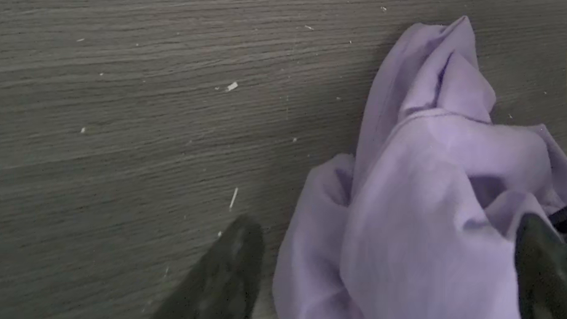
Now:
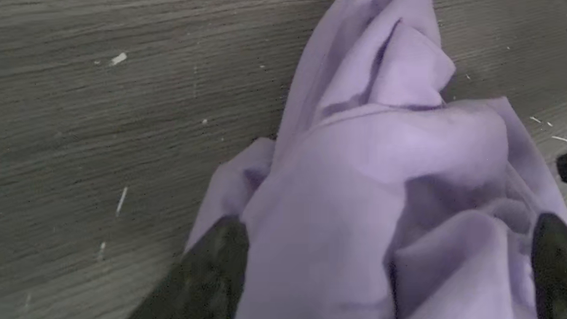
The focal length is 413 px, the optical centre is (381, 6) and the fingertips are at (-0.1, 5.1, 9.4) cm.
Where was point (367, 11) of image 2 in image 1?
[423, 50]
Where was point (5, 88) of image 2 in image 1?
[155, 104]
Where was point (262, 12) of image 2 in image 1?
[337, 54]
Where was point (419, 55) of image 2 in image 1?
[471, 78]
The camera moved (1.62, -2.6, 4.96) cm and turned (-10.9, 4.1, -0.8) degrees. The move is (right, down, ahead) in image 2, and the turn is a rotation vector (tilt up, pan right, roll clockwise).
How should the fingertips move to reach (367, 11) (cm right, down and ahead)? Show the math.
Match in image 1: (423, 50)
Lens distortion: small, but non-square pixels can throw off triangulation
Depth by eye ~ 21.8 cm
Right of the camera = (x - centre x) * depth / focal length = (367 - 381) * 21.8 / 413 = -0.7 cm
Down from the camera = (y - centre y) * depth / focal length = (11 - 6) * 21.8 / 413 = 0.3 cm
Offset = (right, down, depth) - fingertips = (-0.7, 0.3, 21.8) - (-0.1, 5.1, 9.4) = (-0.6, -4.8, 12.4) cm
Is that point where the fingertips would close? no
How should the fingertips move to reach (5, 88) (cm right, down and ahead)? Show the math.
Match in image 1: (155, 104)
Lens distortion: small
With the camera's turn undone = (155, 104) rotated by (10.9, -4.1, 0.8) degrees = (121, 23)
Parallax in x = 121 - 5 = 116 px
Pixels from centre = 121 - 381 = -260 px
Depth = (focal length * move right - pixels from centre * move ahead) / parallax = (413 * 1.62 - (-260) * 4.96) / 116 = (669.06 - (-1289.6)) / 116 = 1958.66 / 116 = 16.9 cm
Right of the camera ~ -15.5 cm
Down from the camera ~ 3.2 cm
Offset = (right, down, depth) - fingertips = (-15.5, 3.2, 16.9) - (-0.1, 5.1, 9.4) = (-15.4, -1.9, 7.5) cm
Is that point where the fingertips would close? no
